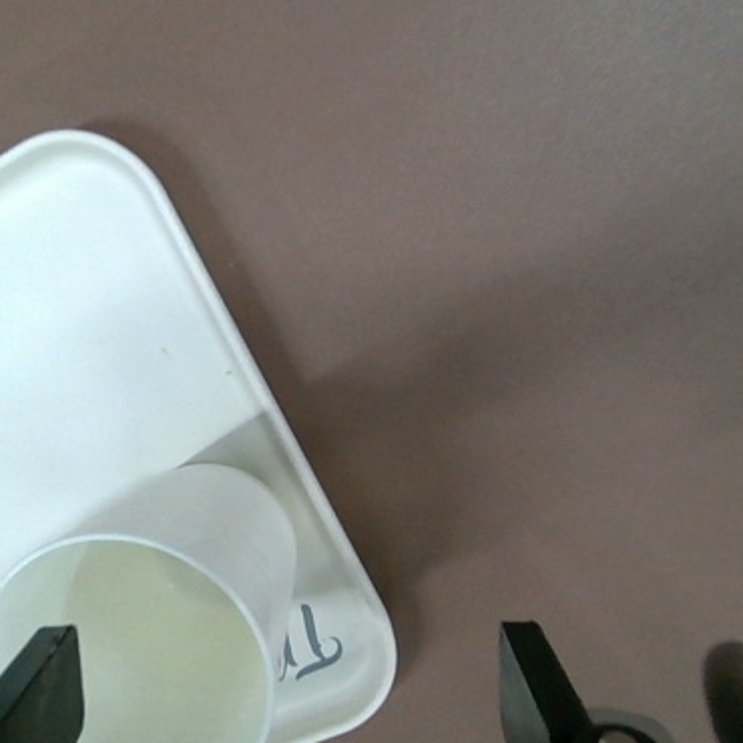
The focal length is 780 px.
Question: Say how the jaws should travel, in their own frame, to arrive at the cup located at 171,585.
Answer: Left 47 mm / down 32 mm / forward 105 mm

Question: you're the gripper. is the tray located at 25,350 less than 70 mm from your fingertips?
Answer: No

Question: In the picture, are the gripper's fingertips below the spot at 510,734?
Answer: No

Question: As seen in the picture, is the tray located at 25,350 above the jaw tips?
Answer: Yes

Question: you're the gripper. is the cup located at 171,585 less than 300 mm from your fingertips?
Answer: Yes

